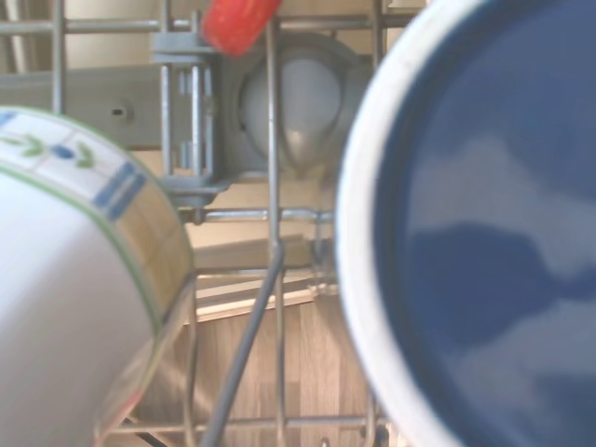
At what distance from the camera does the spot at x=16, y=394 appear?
82 mm
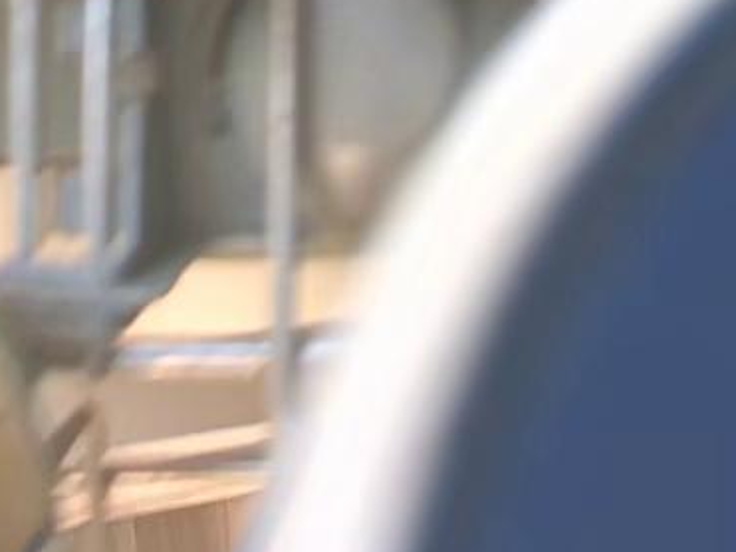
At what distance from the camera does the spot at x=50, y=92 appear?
155 mm
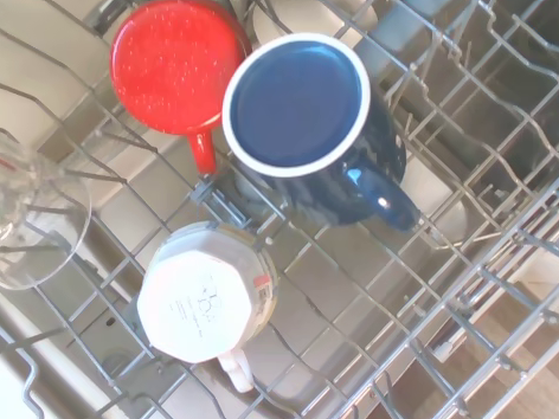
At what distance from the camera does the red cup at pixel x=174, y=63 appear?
421 mm
